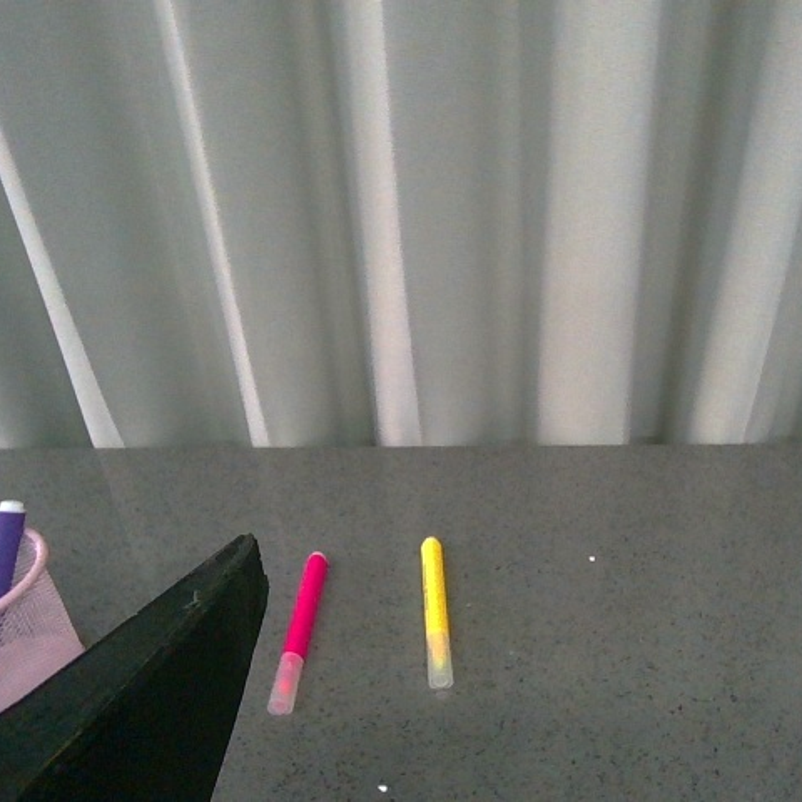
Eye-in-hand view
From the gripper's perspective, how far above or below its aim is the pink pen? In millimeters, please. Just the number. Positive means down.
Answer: 282
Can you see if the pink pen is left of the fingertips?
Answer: yes
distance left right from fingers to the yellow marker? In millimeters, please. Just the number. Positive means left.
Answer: 33
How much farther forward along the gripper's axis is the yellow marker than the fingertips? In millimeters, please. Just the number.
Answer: 236
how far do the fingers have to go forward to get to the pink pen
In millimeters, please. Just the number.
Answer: 236
